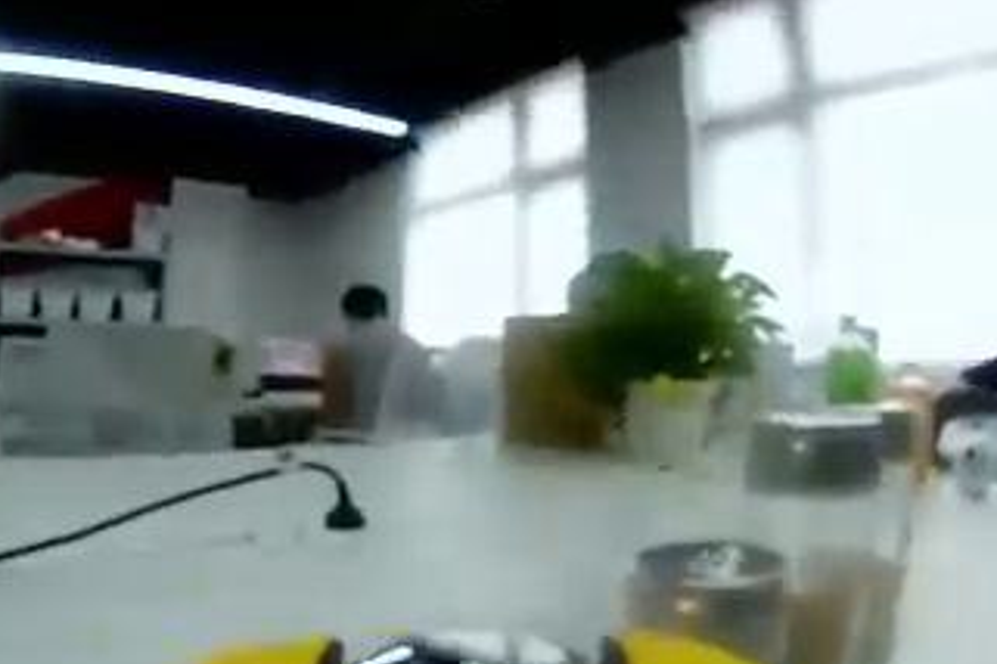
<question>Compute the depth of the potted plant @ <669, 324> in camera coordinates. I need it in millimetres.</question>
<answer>1010 millimetres.</answer>
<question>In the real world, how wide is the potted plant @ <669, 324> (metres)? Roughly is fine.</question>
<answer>0.31 metres.</answer>
